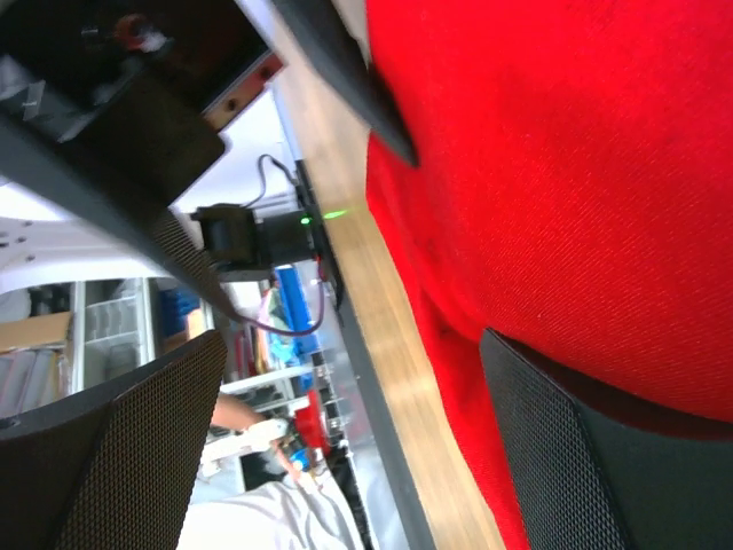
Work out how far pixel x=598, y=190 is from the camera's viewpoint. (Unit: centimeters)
About 8.4 cm
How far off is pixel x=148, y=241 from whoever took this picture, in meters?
About 0.156 m
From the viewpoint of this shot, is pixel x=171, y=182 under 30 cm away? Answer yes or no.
Yes
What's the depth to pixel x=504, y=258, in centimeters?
About 11.3 cm
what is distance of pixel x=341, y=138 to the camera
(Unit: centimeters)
About 32.1 cm
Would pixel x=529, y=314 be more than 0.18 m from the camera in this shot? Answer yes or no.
No
